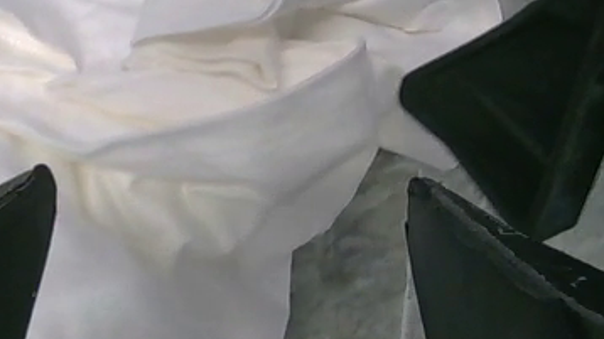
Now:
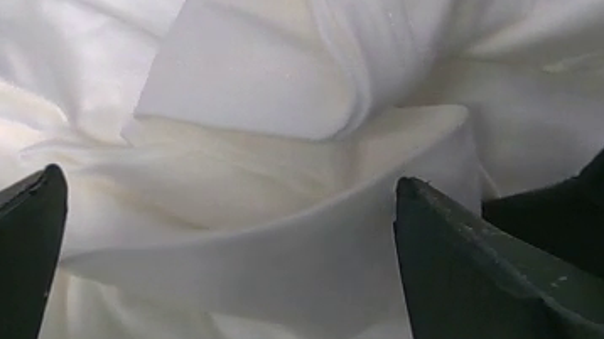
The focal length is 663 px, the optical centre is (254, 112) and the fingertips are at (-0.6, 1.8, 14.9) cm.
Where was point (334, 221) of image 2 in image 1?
[276, 113]
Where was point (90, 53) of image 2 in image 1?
[86, 28]
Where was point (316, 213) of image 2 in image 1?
[261, 107]
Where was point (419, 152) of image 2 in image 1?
[332, 68]
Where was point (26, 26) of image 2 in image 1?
[42, 5]
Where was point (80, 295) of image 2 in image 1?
[95, 184]
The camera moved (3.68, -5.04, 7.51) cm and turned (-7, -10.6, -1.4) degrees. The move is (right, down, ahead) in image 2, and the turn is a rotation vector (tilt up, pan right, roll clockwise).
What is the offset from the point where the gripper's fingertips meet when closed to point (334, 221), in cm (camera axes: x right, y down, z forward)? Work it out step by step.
Same point in image 1: (276, 113)
Lens distortion: small
With the camera's turn undone = (276, 113) rotated by (7, 10.6, 1.4) degrees = (403, 33)
Parallax in y = 33 - 221 = -188 px
Pixels from centre = 33 - 112 = -79 px
Depth = (focal length × move down - pixels from centre × move ahead) / parallax = (663 × (-5.04) - (-79) × 7.51) / (-188) = (-3341.52 - (-593.29)) / (-188) = -2748.23 / (-188) = 14.6 cm
Right of the camera = (x - centre x) × depth / focal length = (334 - 254) × 14.6 / 663 = 1.8 cm
Down from the camera = (y - centre y) × depth / focal length = (221 - 112) × 14.6 / 663 = 2.4 cm
From the fingertips = (right, down, depth) - fingertips = (1.8, 2.4, 14.6) - (-0.6, 1.8, 14.9) = (2.4, 0.6, -0.3) cm
Would closing now pinch that exact spot? maybe
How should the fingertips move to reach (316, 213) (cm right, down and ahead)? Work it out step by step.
Same point in image 1: (261, 107)
Lens distortion: small
With the camera's turn undone = (261, 107) rotated by (7, 10.6, 1.4) degrees = (387, 26)
Parallax in y = 26 - 213 = -187 px
Pixels from centre = 26 - 112 = -86 px
Depth = (focal length × move down - pixels from centre × move ahead) / parallax = (663 × (-5.04) - (-86) × 7.51) / (-187) = (-3341.52 - (-645.86)) / (-187) = -2695.66 / (-187) = 14.4 cm
Right of the camera = (x - centre x) × depth / focal length = (316 - 254) × 14.4 / 663 = 1.3 cm
Down from the camera = (y - centre y) × depth / focal length = (213 - 112) × 14.4 / 663 = 2.2 cm
From the fingertips = (right, down, depth) - fingertips = (1.3, 2.2, 14.4) - (-0.6, 1.8, 14.9) = (1.9, 0.4, -0.5) cm
Would closing now pinch that exact spot? yes
